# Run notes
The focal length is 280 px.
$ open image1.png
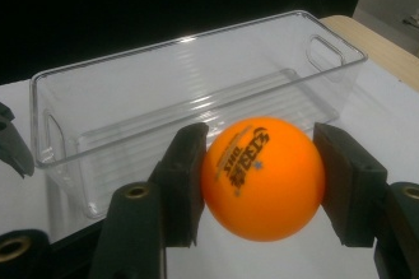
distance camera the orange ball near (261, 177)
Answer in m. Roughly 0.073 meters from the viewpoint.
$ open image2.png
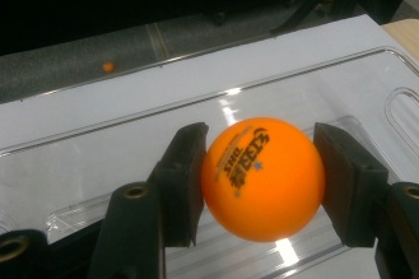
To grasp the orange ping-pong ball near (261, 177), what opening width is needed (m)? Approximately 0.036 meters.
